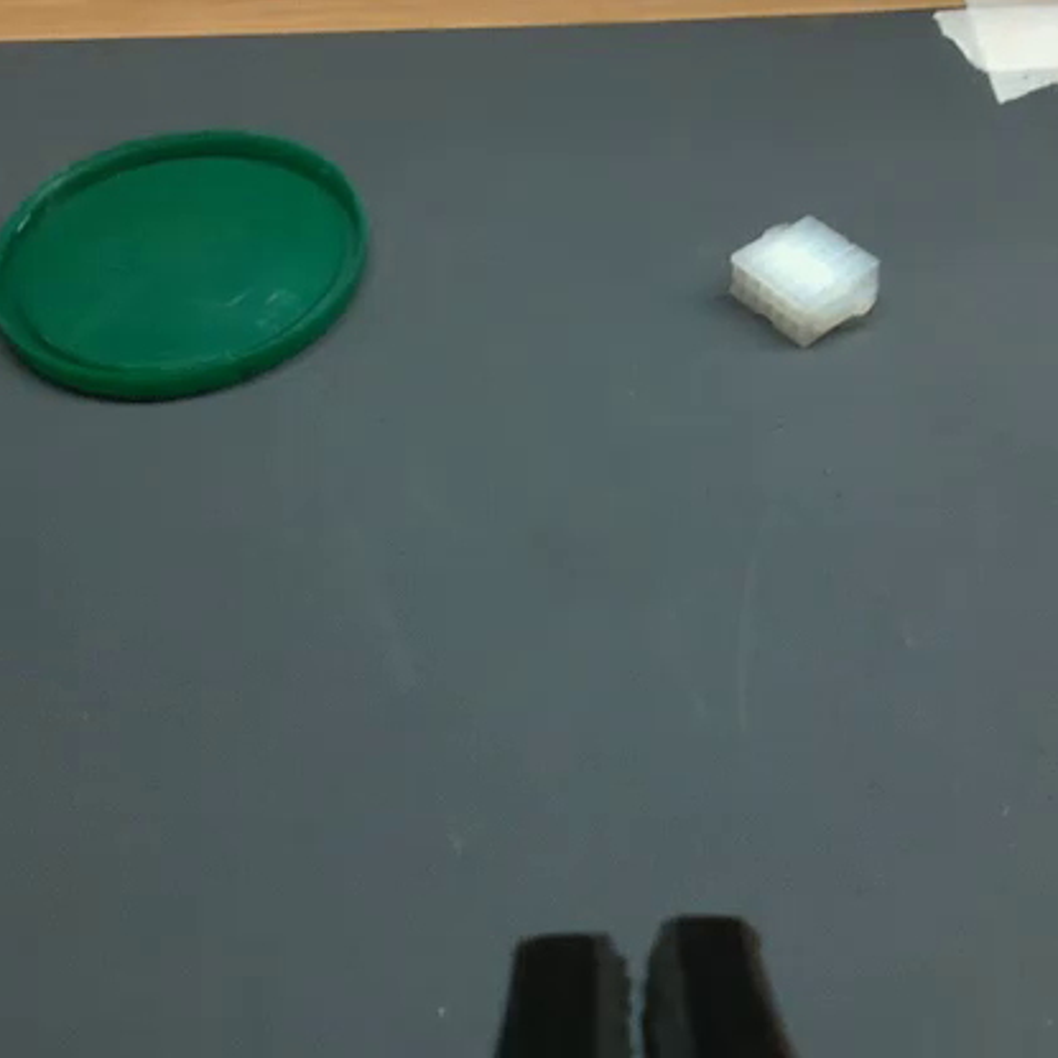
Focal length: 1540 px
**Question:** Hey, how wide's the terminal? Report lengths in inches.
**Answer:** ~1.2 inches.

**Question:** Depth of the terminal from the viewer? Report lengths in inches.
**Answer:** ~13.6 inches.

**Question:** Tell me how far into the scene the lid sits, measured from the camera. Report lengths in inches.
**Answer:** ~14.6 inches.

